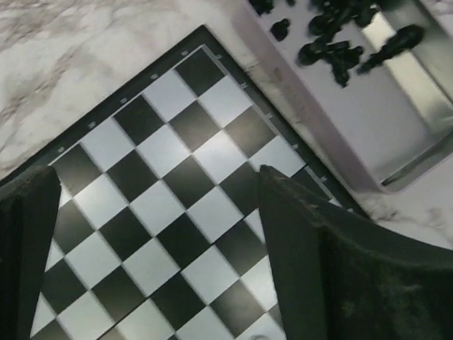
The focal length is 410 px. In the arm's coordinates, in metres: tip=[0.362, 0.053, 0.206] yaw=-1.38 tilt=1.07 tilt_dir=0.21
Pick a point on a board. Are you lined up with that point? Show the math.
Board: pixel (158, 279)
Going straight down, the gripper lands at: (171, 191)
Gap right in the image ≈ -0.011 m
Gap up in the image ≈ -0.066 m
Image right, in the arm's axes = (cos(yaw), sin(yaw)) = (cos(-1.38), sin(-1.38)) = (0.190, -0.982)
Image up, in the arm's axes = (-sin(yaw), cos(yaw)) = (0.982, 0.190)
Move = gap right · image right + gap up · image up = -0.011 · (0.190, -0.982) + (-0.066) · (0.982, 0.190) = (-0.067, -0.002) m
New position = tip + move = (0.362, 0.053) + (-0.067, -0.002) = (0.295, 0.051) m
Length of the move = √((-0.067)² + (-0.002)²) = 0.067 m
Lined up (within 0.02 m)? 0.067 ≥ 0.02, so no
